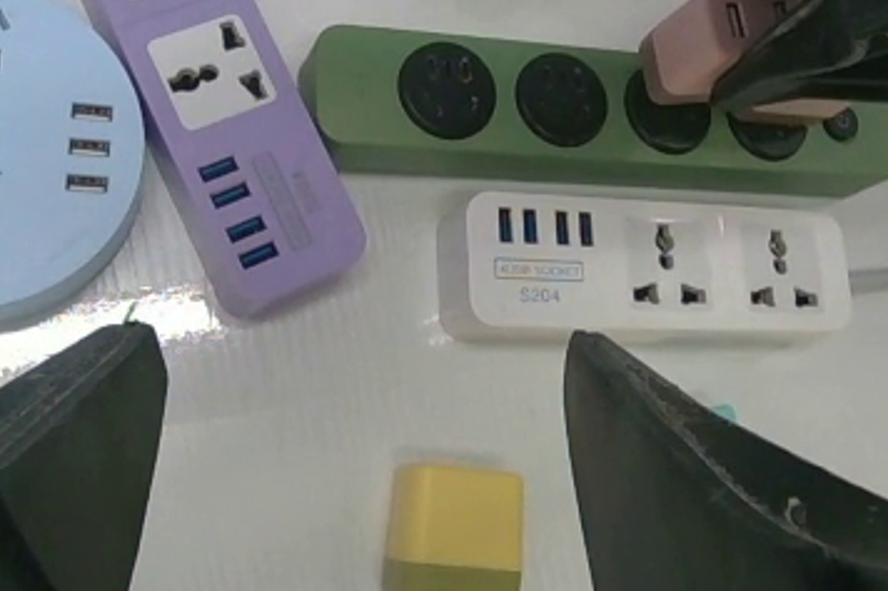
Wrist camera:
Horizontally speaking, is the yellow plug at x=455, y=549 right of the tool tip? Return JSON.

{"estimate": true}

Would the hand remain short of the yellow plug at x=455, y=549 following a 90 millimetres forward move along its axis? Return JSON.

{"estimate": false}

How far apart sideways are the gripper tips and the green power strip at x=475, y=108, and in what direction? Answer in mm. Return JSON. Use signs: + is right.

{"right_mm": 33}

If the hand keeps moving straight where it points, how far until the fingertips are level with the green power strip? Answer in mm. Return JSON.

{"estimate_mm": 174}

